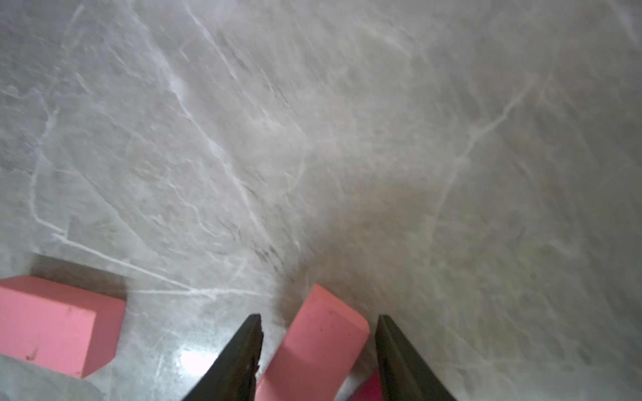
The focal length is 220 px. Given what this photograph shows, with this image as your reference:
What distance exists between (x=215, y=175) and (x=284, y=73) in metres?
0.061

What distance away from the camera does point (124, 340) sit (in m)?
0.113

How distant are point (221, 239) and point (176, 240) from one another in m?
0.024

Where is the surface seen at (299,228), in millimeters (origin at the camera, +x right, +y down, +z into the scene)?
(-9, 13, 112)

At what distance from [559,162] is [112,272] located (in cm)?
22.5

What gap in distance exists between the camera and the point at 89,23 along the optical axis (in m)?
0.131

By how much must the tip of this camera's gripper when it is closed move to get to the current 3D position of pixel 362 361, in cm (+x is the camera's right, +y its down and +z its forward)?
(2.0, 1.9, 0.9)

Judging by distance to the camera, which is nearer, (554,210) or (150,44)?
(554,210)

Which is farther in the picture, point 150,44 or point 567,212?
point 150,44

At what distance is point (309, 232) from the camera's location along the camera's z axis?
111mm

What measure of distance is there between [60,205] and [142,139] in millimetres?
57

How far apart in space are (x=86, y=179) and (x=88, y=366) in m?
0.087

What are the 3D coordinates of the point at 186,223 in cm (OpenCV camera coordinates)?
(-6.9, 1.1, 11.7)

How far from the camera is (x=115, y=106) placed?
0.412ft

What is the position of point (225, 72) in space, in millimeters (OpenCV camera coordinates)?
(-50, -64, 122)

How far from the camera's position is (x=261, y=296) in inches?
4.34

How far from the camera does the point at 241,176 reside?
11.6 centimetres

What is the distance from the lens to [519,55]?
0.109m

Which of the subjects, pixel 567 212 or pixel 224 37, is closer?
pixel 567 212

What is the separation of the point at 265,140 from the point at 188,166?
0.142 ft

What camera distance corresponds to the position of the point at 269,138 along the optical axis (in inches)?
4.59

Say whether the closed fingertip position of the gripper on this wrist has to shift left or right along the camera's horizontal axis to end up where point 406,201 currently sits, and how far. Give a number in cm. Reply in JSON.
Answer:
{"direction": "right", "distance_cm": 4.2}

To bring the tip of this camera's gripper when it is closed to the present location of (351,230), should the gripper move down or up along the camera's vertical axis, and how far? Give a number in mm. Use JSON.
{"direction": "up", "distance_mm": 37}

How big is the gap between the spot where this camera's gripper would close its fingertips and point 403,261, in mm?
47

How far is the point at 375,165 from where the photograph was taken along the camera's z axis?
11.1cm
